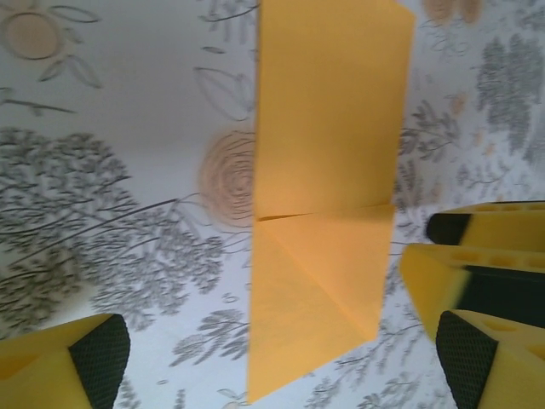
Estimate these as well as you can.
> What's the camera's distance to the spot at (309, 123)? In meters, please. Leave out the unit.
0.149
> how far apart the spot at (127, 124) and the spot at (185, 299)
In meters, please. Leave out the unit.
0.066
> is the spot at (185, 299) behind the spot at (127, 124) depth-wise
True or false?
true
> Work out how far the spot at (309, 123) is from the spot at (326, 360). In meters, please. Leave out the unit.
0.132
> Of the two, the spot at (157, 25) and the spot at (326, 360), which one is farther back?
spot at (326, 360)
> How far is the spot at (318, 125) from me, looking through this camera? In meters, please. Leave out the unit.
0.153
